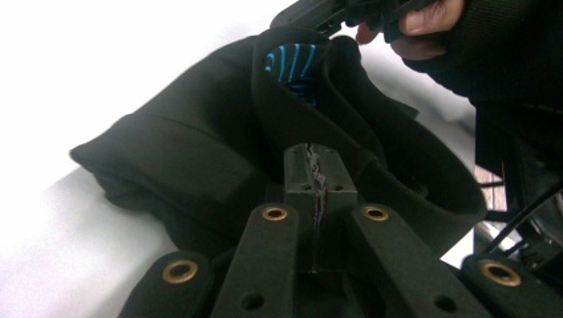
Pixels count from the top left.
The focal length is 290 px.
Q: how far the spot at pixel (460, 73) from the spot at pixel (225, 114)
Give it in cm. Just the number.
A: 19.0
Q: Range to the spot at pixel (169, 176)? Give it in cm. Just the number.
A: 9.9
Q: Give me the depth of the spot at pixel (483, 76). Give it in cm. Just the number.
A: 22.1
